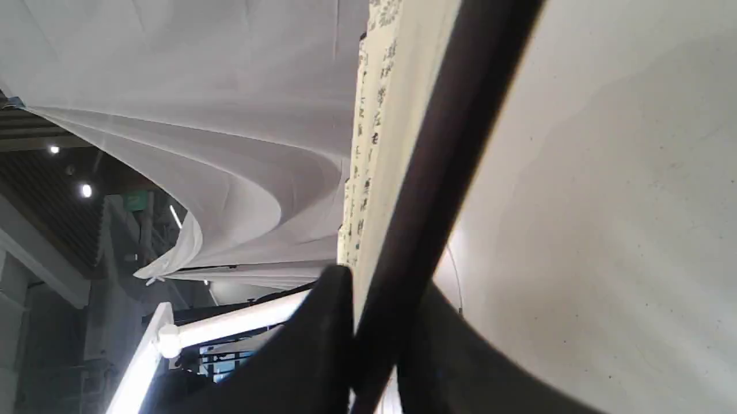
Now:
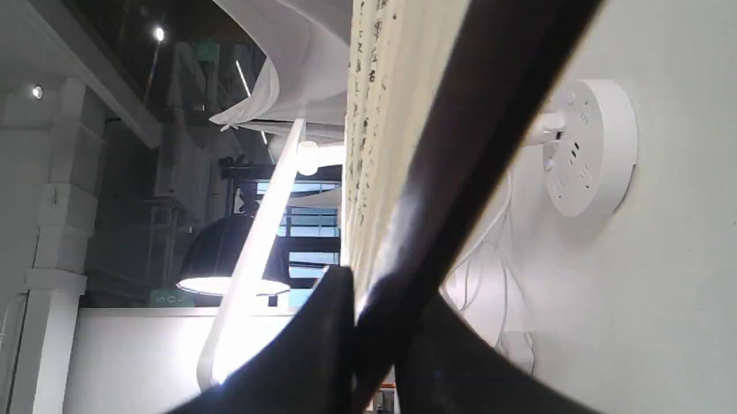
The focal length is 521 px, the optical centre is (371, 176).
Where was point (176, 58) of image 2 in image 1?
[106, 211]
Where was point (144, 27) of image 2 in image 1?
[70, 186]
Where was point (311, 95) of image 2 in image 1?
[239, 237]
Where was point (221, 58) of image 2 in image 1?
[155, 205]
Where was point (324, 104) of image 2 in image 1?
[255, 244]
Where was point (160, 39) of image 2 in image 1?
[87, 196]
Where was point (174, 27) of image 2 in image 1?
[101, 182]
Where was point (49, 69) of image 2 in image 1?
out of view
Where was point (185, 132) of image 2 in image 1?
[116, 286]
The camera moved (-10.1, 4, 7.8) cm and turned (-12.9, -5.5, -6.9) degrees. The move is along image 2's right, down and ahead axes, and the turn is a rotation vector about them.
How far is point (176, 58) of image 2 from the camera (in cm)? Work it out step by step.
Match in image 1: (106, 211)
Lens distortion: small
Without the rotation = (106, 211) rotated by (12.9, 5.5, 6.9) degrees = (167, 66)
Parallax in x = 167 - 176 = -9 px, too small to triangulate
Depth by eye ~ 460.2 cm
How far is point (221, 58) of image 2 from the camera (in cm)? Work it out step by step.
Match in image 1: (155, 205)
Lens distortion: small
Without the rotation = (155, 205) rotated by (12.9, 5.5, 6.9) degrees = (213, 65)
Parallax in x = 213 - 221 = -8 px, too small to triangulate
Depth by eye ~ 534.2 cm
